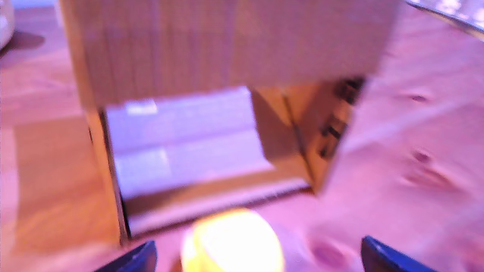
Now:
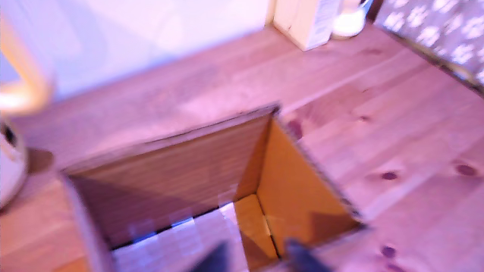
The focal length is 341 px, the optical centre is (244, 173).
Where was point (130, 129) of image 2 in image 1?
hidden
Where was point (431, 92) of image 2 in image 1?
[457, 50]
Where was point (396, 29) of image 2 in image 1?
[417, 0]
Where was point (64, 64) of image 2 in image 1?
out of view
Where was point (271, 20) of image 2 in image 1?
out of view
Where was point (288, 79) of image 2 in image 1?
hidden
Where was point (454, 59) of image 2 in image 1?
[479, 23]
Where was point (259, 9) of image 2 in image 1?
out of view
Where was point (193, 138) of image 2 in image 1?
out of view
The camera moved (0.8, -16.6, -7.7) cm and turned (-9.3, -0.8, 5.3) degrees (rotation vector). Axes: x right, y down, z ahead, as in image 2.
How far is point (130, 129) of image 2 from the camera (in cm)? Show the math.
Same point in image 1: hidden, so can't triangulate
Depth by eye ≈ 46.9 cm
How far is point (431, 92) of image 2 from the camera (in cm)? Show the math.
Same point in image 1: (457, 50)
Lens distortion: small
With the camera's turn undone = (457, 50) rotated by (9.3, 0.8, -5.3) degrees = (466, -41)
Disparity in y = -41 - 92 = -133 px
Pixels from centre = -41 - 173 = -214 px
Depth = (focal length * move down - pixels from centre * move ahead) / disparity = (341 * (-16.6) - (-214) * (-7.7)) / (-133) = (-5660.6 - 1647.8) / (-133) = -7308.4 / (-133) = 55.0 cm
